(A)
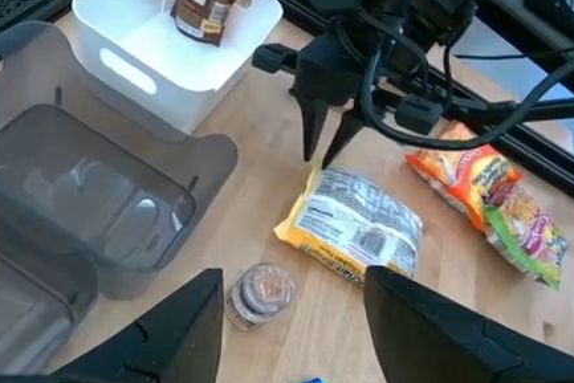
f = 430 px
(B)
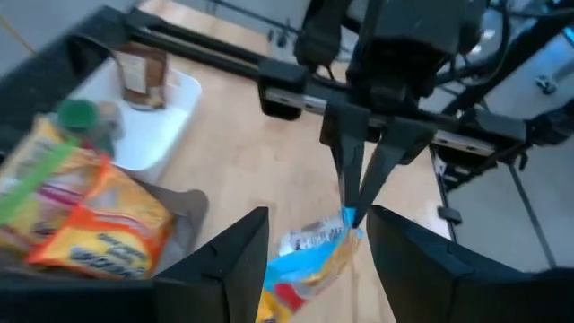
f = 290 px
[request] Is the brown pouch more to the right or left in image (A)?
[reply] left
